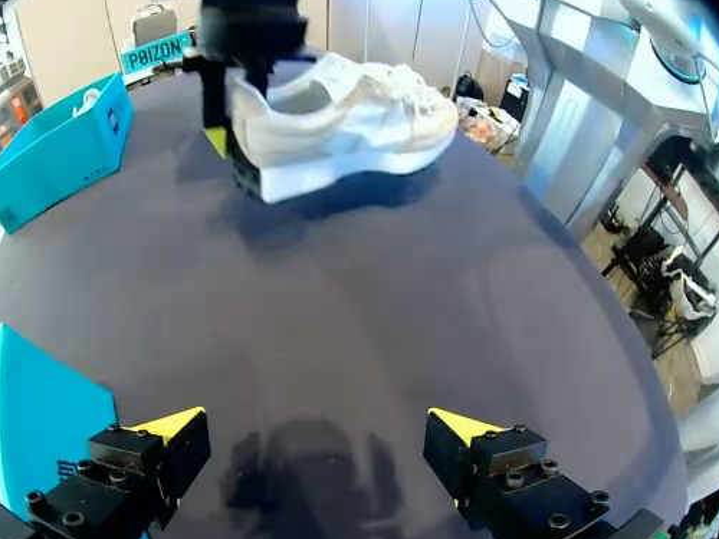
* **distance camera to point (506, 331):** 11.4 inches
* **point (183, 305)-point (95, 407) closer to camera:** point (95, 407)
* **point (307, 145) depth estimate:** 10.1 inches
